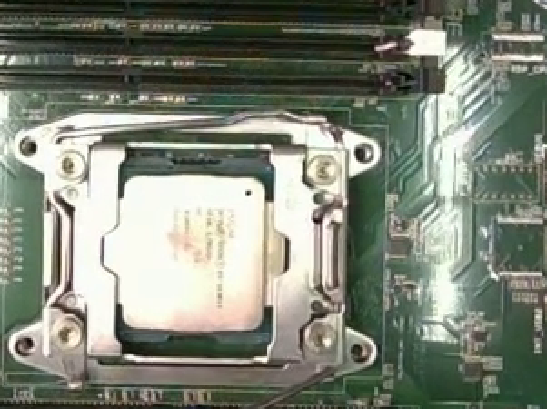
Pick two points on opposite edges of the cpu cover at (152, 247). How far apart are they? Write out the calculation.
Actual size ≈ 8.3 cm
Edges: (44, 246), (345, 251)
Size in pixels = √((345 − 44)² + (251 − 246)²) = 301 px
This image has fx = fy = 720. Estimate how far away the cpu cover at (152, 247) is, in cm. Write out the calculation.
Distance = focal length × actual size / size in pixels = 720 × 8.3 / 301 = 19.9 cm
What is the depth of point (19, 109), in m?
0.203
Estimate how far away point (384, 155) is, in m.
0.204
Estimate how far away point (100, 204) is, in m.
0.196
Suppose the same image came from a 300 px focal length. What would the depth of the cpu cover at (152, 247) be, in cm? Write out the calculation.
Distance = focal length × actual size / size in pixels = 300 × 8.3 / 301 = 8.3 cm
